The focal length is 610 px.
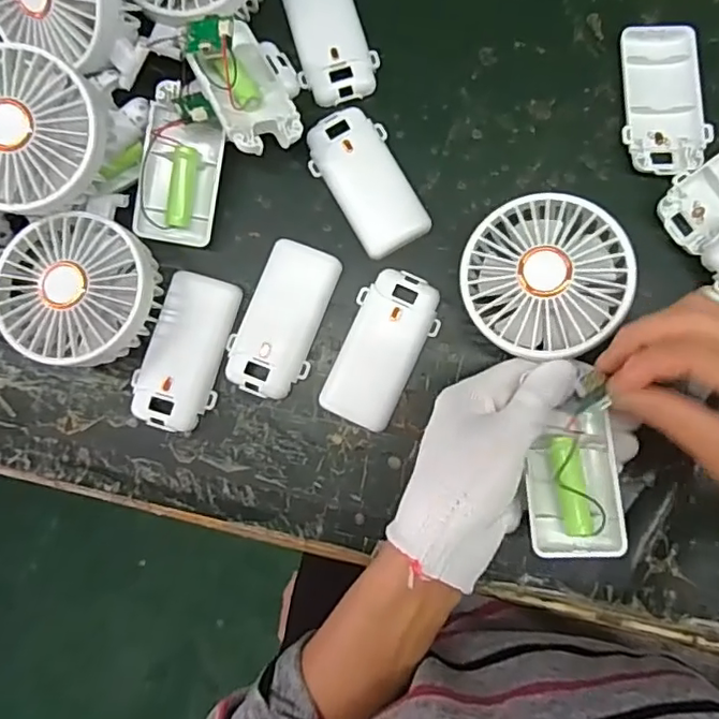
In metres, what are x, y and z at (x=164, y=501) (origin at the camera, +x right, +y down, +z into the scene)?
(-0.117, 0.085, 0.385)

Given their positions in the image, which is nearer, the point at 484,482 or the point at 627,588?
the point at 484,482

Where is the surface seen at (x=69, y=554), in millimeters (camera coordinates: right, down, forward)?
(-525, 349, 1176)

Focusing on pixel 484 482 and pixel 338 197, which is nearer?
pixel 484 482

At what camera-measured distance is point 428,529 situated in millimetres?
291

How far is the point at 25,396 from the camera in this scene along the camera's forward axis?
39.7 centimetres

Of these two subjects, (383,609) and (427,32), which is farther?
(427,32)

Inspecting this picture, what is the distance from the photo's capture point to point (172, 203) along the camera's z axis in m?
0.375

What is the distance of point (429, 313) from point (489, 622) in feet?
0.651

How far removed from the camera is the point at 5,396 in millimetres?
397

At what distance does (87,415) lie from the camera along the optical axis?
390mm

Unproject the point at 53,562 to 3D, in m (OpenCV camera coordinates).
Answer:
(-0.557, 0.367, 1.185)

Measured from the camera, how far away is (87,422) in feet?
1.281

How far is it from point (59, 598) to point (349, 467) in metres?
1.051

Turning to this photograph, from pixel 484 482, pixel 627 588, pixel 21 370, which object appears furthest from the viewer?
pixel 21 370

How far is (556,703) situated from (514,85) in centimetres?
34.2

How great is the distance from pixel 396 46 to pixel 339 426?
247mm

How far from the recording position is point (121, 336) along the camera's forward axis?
0.350 metres

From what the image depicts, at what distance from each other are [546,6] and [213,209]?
25.5cm

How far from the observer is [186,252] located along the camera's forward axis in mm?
391

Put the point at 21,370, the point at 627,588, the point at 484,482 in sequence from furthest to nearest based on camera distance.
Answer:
the point at 21,370 → the point at 627,588 → the point at 484,482

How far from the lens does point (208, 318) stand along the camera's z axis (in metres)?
0.379

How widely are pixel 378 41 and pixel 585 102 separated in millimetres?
140
